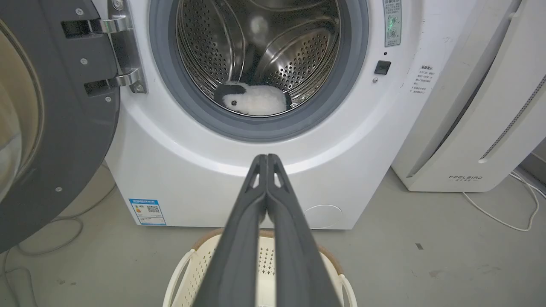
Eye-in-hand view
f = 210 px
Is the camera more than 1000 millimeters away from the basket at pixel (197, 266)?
no
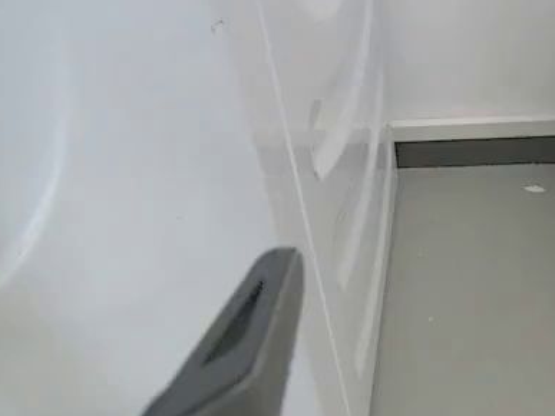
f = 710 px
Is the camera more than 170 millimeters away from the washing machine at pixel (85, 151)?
yes
